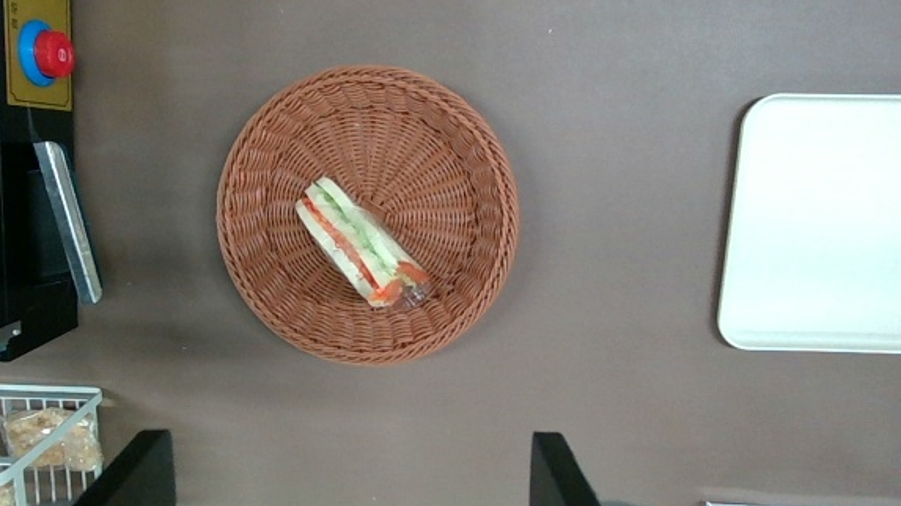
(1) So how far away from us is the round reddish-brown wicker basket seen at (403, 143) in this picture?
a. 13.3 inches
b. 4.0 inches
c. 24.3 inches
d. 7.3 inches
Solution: c
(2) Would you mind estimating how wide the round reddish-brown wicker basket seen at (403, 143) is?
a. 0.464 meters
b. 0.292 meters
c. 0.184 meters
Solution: b
